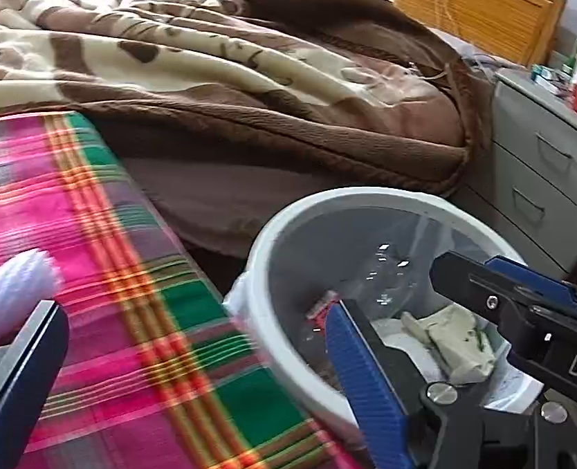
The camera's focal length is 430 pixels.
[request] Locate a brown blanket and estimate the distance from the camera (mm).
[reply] 167,57, 659 mm
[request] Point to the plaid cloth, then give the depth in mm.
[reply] 133,445, 183 mm
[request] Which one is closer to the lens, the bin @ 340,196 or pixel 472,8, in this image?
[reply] the bin @ 340,196
